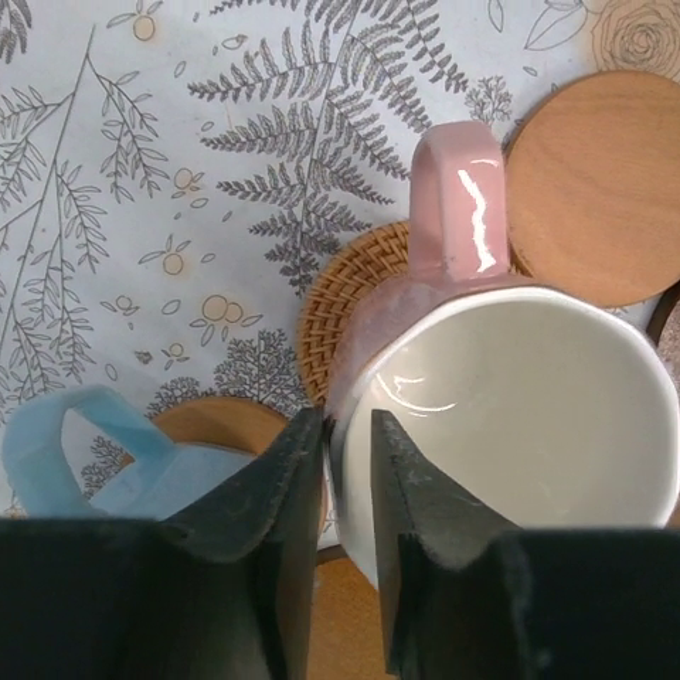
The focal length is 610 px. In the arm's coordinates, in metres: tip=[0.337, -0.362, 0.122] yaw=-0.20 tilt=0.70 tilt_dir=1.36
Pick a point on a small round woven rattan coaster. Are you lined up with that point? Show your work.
Small round woven rattan coaster: pixel (370, 261)
Where the gripper would land if it went straight down: (345, 423)
Error right in the picture ~ 0.010 m
Error up in the picture ~ 0.036 m
Picture right, in the arm's axes = (cos(yaw), sin(yaw)) = (cos(-0.20), sin(-0.20)) = (0.980, -0.199)
Picture up, in the arm's axes = (-sin(yaw), cos(yaw)) = (0.199, 0.980)
Move = error right * picture right + error up * picture up = 0.010 * (0.980, -0.199) + 0.036 * (0.199, 0.980) = (0.017, 0.033) m
Target = tip + move = (0.337, -0.362) + (0.017, 0.033) = (0.354, -0.329) m
Length of the move = sqrt(0.017**2 + 0.033**2) = 0.037 m
Lined up (within 0.02 m)? 0.037 >= 0.02, so no
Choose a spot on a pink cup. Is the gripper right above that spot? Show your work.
Pink cup: pixel (524, 388)
Where the gripper would land if it went straight down: (345, 423)
Error right in the picture ~ 0.051 m
Error up in the picture ~ 0.002 m
Picture right, in the arm's axes = (cos(yaw), sin(yaw)) = (cos(-0.20), sin(-0.20)) = (0.980, -0.199)
Picture up, in the arm's axes = (-sin(yaw), cos(yaw)) = (0.199, 0.980)
Move = error right * picture right + error up * picture up = 0.051 * (0.980, -0.199) + 0.002 * (0.199, 0.980) = (0.050, -0.008) m
Target = tip + move = (0.337, -0.362) + (0.050, -0.008) = (0.387, -0.370) m
Length of the move = sqrt(0.050**2 + (-0.008)**2) = 0.051 m
Lined up (within 0.02 m)? 0.051 >= 0.02, so no
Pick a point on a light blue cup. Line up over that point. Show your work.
Light blue cup: pixel (173, 473)
Where the gripper would land if it went straight down: (345, 423)
Error right in the picture ~ -0.058 m
Error up in the picture ~ -0.032 m
Picture right, in the arm's axes = (cos(yaw), sin(yaw)) = (cos(-0.20), sin(-0.20)) = (0.980, -0.199)
Picture up, in the arm's axes = (-sin(yaw), cos(yaw)) = (0.199, 0.980)
Move = error right * picture right + error up * picture up = -0.058 * (0.980, -0.199) + (-0.032) * (0.199, 0.980) = (-0.063, -0.020) m
Target = tip + move = (0.337, -0.362) + (-0.063, -0.020) = (0.274, -0.382) m
Length of the move = sqrt((-0.063)**2 + (-0.020)**2) = 0.066 m
Lined up already (within 0.02 m)? 0.066 >= 0.02, so no
